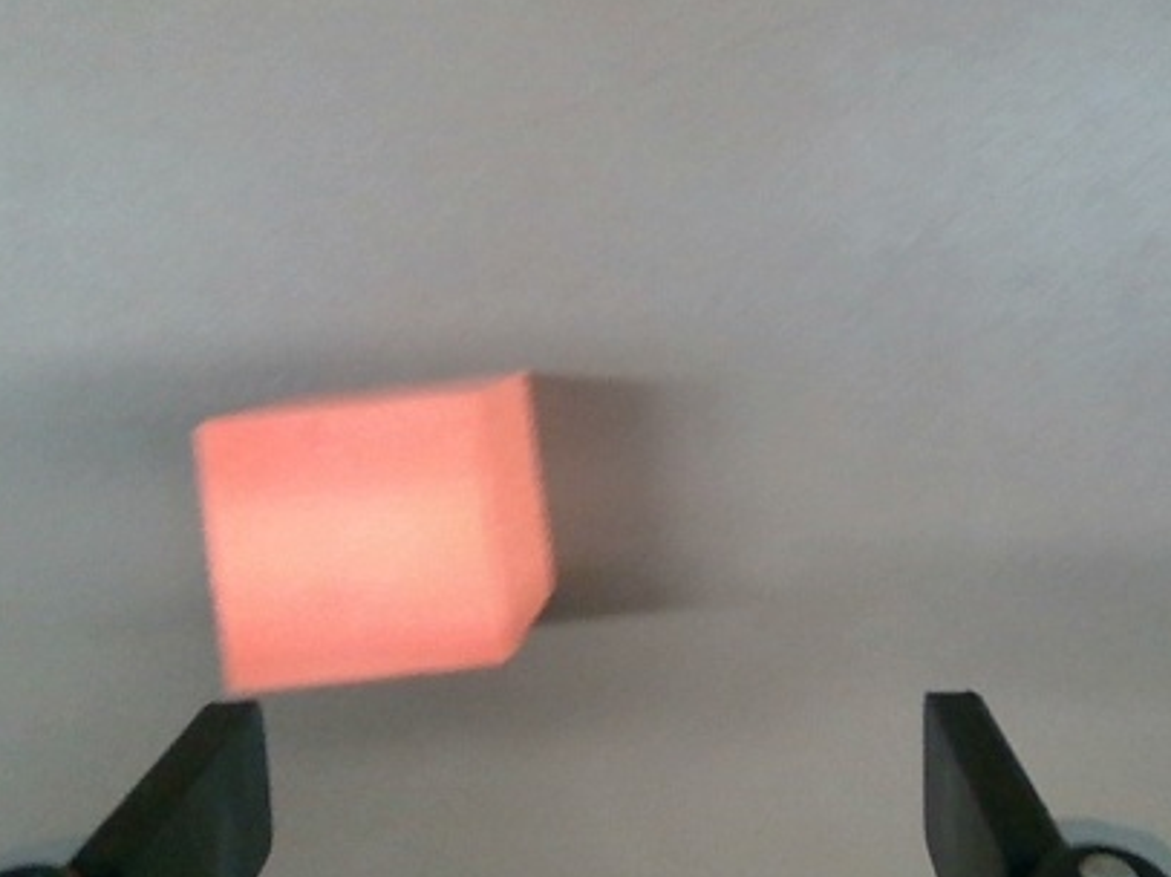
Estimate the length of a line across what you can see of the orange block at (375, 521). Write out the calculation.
Physical size ≈ 5.9 cm
Edge pixels: (361, 397), (393, 672)
Apparent size = √((393 − 361)² + (672 − 397)²) = 277 px
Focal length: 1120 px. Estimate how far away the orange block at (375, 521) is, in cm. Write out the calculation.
Depth = focal length × physical size / apparent size = 1120 × 5.9 / 277 = 23.9 cm
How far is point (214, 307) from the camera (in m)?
0.297
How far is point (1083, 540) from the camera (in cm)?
28.8
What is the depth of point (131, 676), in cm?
30.1
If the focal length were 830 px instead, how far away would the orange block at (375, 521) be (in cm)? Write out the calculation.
Depth = focal length × physical size / apparent size = 830 × 5.9 / 277 = 17.7 cm
